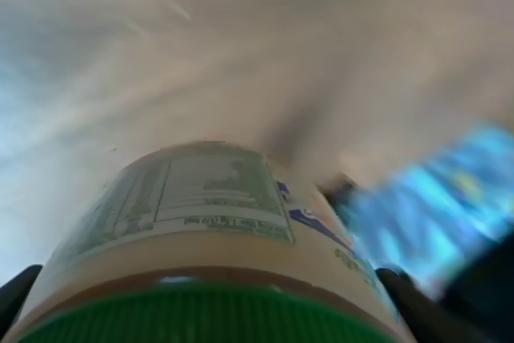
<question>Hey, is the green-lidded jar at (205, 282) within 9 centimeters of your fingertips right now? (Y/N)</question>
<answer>Y</answer>
